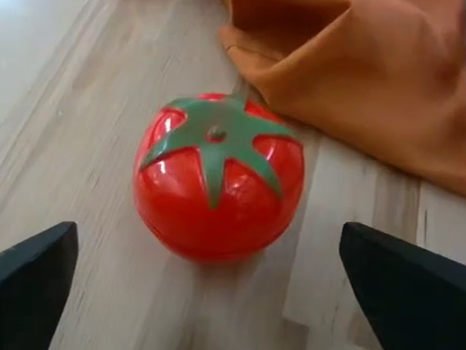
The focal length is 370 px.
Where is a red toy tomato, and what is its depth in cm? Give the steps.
Location: (218, 174)
Opposite edges: (134, 177), (303, 177)
Span in the image = 303 - 134 = 169 px
Physical span ~ 4.9 cm
Distance = focal length * physical span / span in the image = 370 * 4.9 / 169 = 10.7 cm
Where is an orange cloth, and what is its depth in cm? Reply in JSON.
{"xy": [343, 37], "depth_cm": 13.7}
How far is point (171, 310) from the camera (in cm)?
12.8
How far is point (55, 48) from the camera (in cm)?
17.7
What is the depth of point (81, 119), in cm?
16.0
